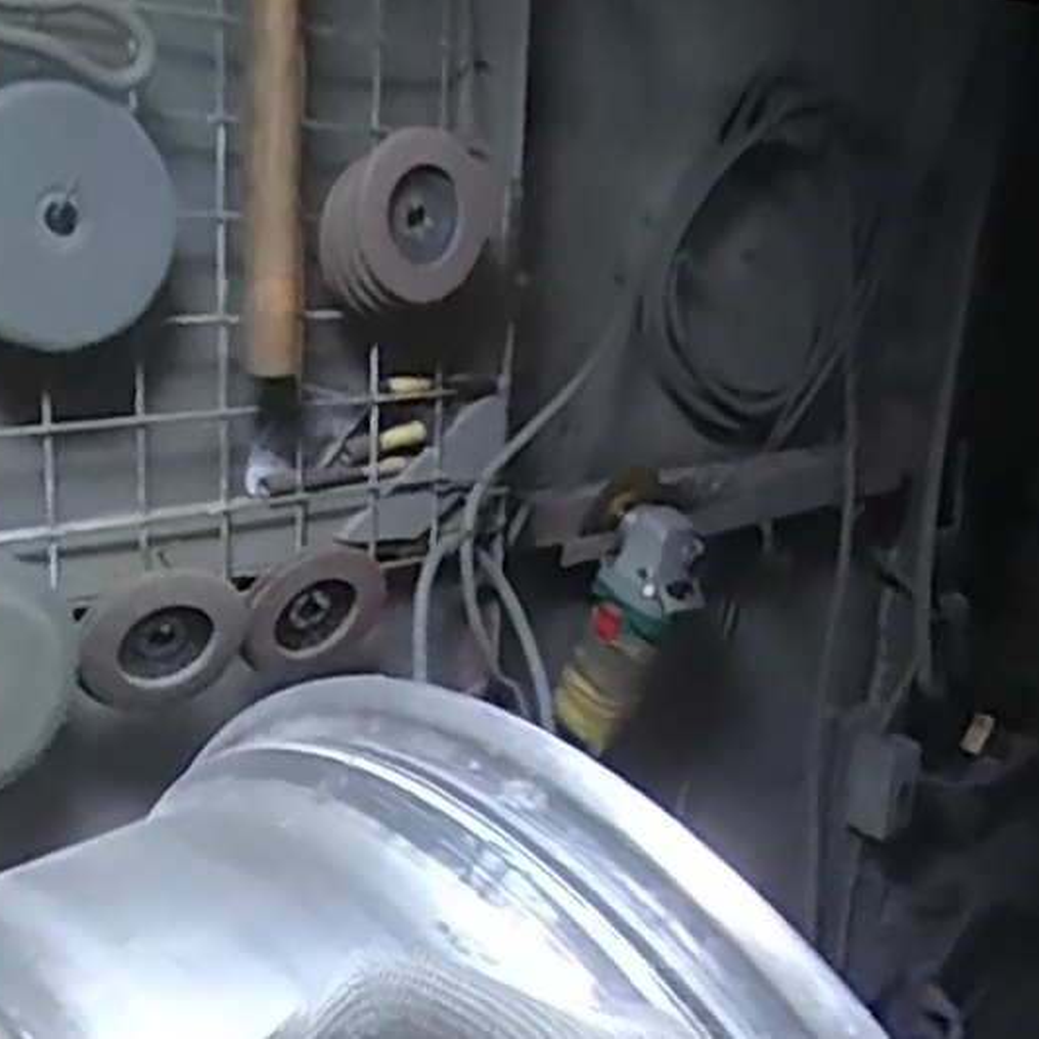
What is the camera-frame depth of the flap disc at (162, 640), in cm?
68.3
